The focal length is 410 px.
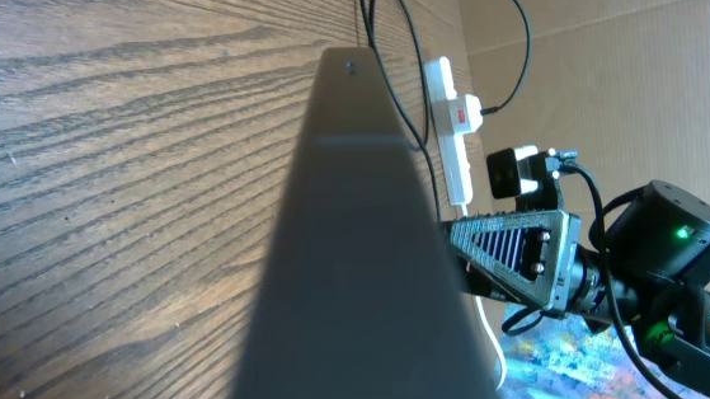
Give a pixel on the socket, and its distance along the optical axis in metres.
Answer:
[455,114], 0.548 metres

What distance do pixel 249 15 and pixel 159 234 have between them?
138 millimetres

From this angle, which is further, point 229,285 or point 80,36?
point 229,285

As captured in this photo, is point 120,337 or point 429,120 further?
point 429,120

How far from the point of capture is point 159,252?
0.16 m

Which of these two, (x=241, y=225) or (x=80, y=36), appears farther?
(x=241, y=225)

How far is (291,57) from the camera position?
267mm

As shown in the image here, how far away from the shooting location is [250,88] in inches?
8.90

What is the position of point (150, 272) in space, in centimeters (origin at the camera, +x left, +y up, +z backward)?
(7.9, -2.8, -15.8)

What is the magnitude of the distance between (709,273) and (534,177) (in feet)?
0.46

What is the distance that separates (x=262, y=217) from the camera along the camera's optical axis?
0.22m

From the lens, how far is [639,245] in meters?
0.31

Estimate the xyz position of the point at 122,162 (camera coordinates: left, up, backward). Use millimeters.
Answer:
(87, 14, -153)

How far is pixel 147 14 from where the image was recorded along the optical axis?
172 mm

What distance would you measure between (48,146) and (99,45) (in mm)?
45

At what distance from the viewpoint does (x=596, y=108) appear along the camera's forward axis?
2.732ft

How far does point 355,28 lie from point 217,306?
275mm

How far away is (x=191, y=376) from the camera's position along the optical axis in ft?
0.55
